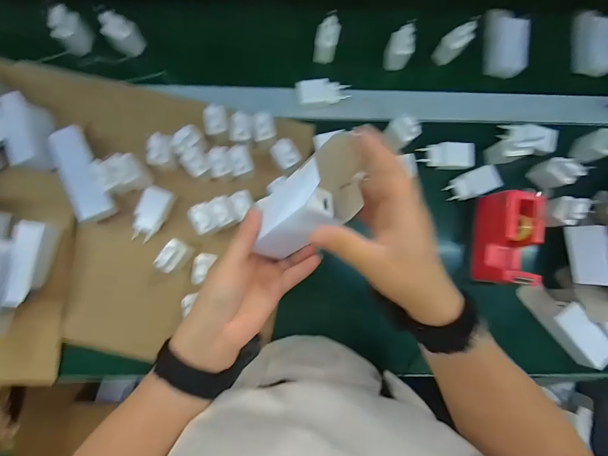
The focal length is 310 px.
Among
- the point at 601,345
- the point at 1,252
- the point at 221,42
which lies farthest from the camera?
the point at 221,42

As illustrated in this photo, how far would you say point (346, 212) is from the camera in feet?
0.82

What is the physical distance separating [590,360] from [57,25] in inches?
36.11

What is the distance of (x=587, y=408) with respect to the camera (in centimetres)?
74.5

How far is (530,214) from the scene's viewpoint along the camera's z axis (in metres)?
0.43

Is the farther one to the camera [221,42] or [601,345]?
[221,42]

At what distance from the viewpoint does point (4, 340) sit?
41.4cm

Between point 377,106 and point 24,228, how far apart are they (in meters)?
0.59

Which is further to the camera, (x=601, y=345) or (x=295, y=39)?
(x=295, y=39)

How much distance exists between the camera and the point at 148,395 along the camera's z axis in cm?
26.5

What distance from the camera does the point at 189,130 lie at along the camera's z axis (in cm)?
42.9

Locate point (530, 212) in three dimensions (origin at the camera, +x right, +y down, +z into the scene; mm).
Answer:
(312, -23, 434)

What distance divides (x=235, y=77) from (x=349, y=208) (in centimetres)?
65.1

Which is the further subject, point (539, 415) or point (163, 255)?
point (163, 255)

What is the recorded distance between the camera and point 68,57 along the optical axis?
1.586 feet

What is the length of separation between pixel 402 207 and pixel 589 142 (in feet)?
1.65

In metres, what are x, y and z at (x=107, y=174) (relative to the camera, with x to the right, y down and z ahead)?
(-0.267, -0.073, 0.411)

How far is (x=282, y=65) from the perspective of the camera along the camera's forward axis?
30.88 inches

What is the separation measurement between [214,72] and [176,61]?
0.09 meters

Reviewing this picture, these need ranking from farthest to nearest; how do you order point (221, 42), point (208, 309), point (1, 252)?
point (221, 42)
point (1, 252)
point (208, 309)

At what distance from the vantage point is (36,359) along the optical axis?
0.43 meters

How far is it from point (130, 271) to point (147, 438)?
27.1 cm

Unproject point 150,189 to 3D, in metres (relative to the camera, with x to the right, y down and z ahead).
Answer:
(-0.225, -0.057, 0.446)
